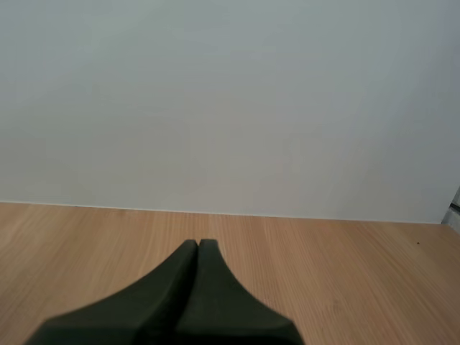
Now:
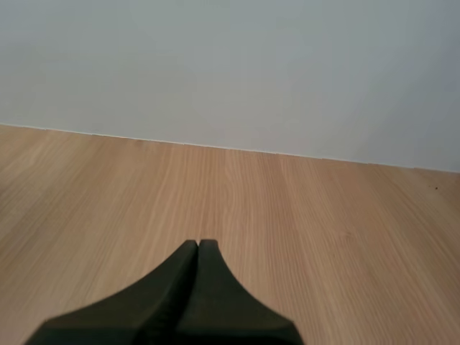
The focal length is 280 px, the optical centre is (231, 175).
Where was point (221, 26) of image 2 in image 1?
[199, 104]
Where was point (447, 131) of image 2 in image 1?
[419, 187]
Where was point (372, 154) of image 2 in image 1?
[353, 211]
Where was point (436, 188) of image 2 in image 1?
[418, 243]
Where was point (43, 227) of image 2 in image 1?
[11, 318]
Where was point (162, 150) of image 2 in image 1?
[144, 219]
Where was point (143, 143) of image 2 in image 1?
[125, 212]
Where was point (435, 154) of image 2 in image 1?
[412, 208]
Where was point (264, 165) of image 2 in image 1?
[248, 229]
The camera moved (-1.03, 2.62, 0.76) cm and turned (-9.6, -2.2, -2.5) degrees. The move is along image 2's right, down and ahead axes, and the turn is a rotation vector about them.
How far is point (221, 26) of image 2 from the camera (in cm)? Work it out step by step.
In image 1: (199, 104)
Lens distortion: small
Without the rotation = (199, 104) rotated by (9.6, 2.2, 2.5) degrees = (213, 51)
Disparity in y = 51 - 26 = 25 px
Pixels from centre = 51 - 175 = -124 px
Depth = (focal length · move down - pixels from centre · move ahead) / disparity = (280 · 2.62 - (-124) · 0.76) / 25 = (733.6 - (-94.24)) / 25 = 827.84 / 25 = 33.1 cm
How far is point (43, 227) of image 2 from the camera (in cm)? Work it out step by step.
In image 1: (11, 318)
Lens distortion: small
Without the rotation = (11, 318) rotated by (9.6, 2.2, 2.5) degrees = (36, 252)
Disparity in y = 252 - 227 = 25 px
Pixels from centre = 252 - 175 = 77 px
Depth = (focal length · move down - pixels from centre · move ahead) / disparity = (280 · 2.62 - 77 · 0.76) / 25 = (733.6 - 58.52) / 25 = 675.08 / 25 = 27.0 cm
